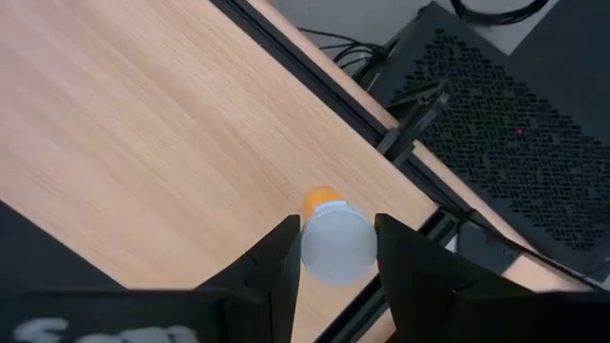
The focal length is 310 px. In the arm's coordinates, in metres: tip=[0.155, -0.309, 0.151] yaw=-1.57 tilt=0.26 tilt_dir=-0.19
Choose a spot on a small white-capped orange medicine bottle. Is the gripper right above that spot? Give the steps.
Small white-capped orange medicine bottle: at (333, 241)
Where the gripper would land: (336, 225)
Offset right in the picture ≈ -0.002 m
Offset up in the picture ≈ -0.003 m
Picture right, in the arm's axes = (cos(yaw), sin(yaw)) = (cos(-1.57), sin(-1.57)) = (0.001, -1.000)
Picture up, in the arm's axes = (-sin(yaw), cos(yaw)) = (1.000, 0.001)
Move = offset right × picture right + offset up × picture up = -0.002 × (0.001, -1.000) + (-0.003) × (1.000, 0.001) = (-0.003, 0.002) m
New position = tip + move = (0.155, -0.309) + (-0.003, 0.002) = (0.152, -0.307) m
Length of the move = √((-0.003)² + 0.002²) = 0.004 m
Lined up (within 0.02 m)? 0.004 < 0.02, so yes
